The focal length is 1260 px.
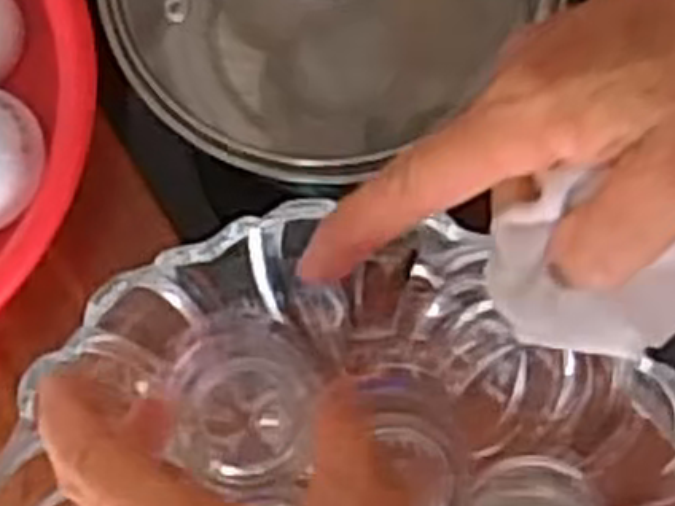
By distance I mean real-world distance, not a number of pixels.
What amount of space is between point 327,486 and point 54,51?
0.276 m

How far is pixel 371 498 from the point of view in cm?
31.0

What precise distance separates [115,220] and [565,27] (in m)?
0.267

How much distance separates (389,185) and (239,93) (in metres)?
0.181

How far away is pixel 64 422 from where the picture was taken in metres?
0.328

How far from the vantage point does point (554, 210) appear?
1.041ft

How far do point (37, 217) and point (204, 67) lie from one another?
3.52 inches

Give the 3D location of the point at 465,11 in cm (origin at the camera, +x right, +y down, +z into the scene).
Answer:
(4.9, -9.2, 48.2)

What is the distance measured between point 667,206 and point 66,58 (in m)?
0.302

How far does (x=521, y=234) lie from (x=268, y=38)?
213 millimetres

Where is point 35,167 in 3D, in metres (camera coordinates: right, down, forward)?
(-0.119, -0.033, 0.510)

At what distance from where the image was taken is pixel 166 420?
0.375 meters

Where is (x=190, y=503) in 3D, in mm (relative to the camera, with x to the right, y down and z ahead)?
(-35, 59, 298)

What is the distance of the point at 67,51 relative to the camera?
522 mm

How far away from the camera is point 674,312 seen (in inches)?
13.04

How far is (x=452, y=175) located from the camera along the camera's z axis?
31.6 centimetres

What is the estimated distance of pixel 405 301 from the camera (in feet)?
1.448

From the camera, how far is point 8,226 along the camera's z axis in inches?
20.13
